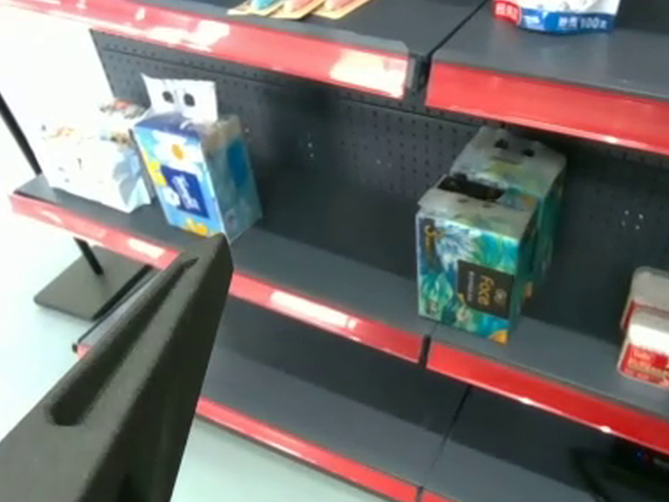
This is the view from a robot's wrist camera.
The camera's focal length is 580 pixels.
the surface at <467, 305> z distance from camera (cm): 74.3
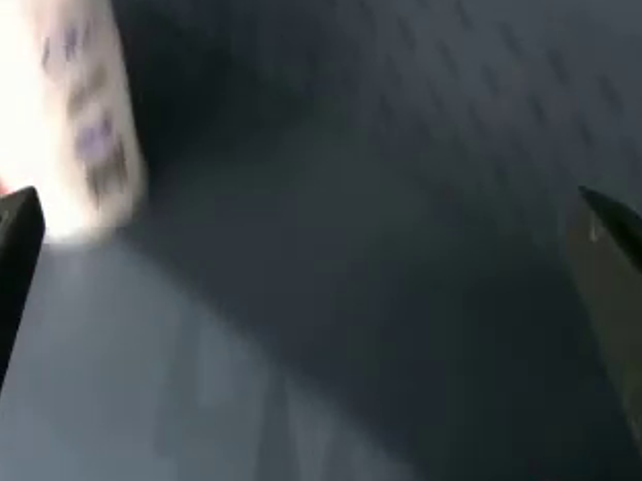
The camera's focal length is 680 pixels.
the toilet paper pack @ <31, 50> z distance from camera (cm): 25.3
